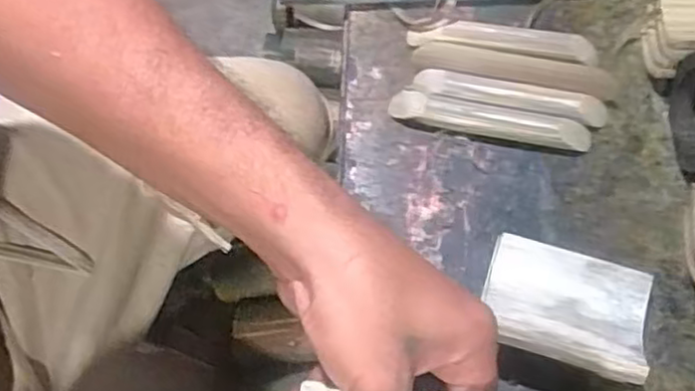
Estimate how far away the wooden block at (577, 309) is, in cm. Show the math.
Edges: (483, 286), (644, 334)
True span ≈ 9.0 cm
Span in pixels = √((644 − 483)² + (334 − 286)²) = 168 px
Focal length ≈ 690 px
Depth = focal length × true span ÷ span in pixels = 690 × 9.0 ÷ 168 = 37.0 cm
